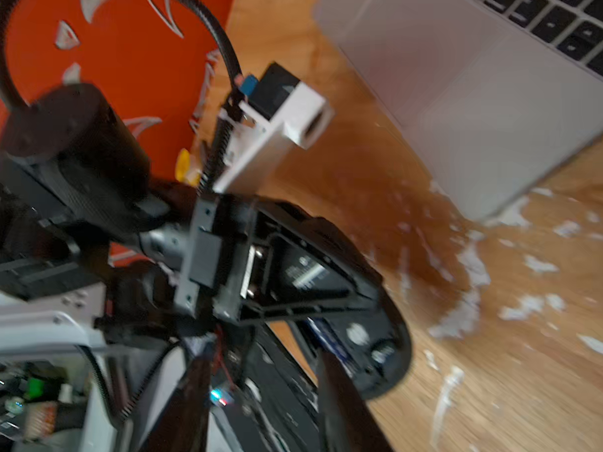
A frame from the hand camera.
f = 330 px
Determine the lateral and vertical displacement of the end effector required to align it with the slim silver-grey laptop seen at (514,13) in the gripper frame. 6.1 inches right, 3.3 inches up
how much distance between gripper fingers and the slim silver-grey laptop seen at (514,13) 9.7 inches
